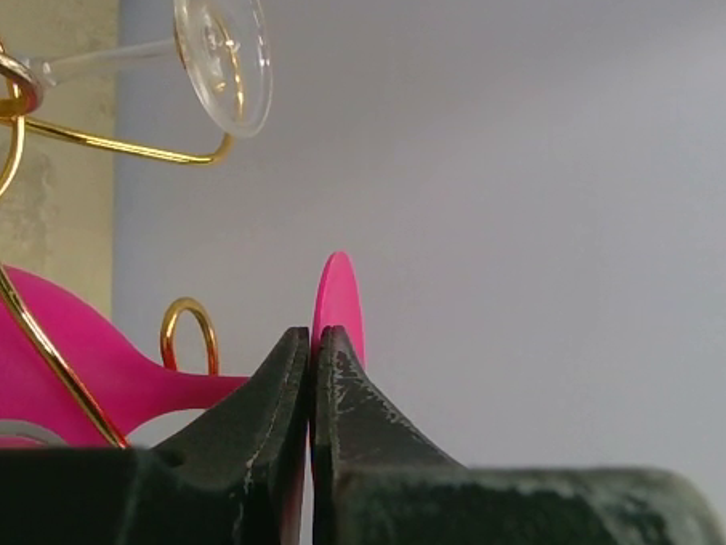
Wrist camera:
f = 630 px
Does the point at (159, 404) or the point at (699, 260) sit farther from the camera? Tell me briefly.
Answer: Farther: the point at (699, 260)
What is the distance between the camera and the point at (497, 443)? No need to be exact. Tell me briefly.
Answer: Close to 68 cm.
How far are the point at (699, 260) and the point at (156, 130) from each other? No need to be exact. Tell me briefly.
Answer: Roughly 62 cm in a straight line.
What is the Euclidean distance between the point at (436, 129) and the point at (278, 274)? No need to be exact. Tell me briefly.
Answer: Roughly 24 cm.
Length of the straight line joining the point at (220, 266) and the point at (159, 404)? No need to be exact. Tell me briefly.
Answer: Just about 57 cm.
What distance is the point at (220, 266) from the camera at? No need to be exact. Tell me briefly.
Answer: Its depth is about 73 cm.
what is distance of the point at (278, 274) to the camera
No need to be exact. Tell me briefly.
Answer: Roughly 71 cm.
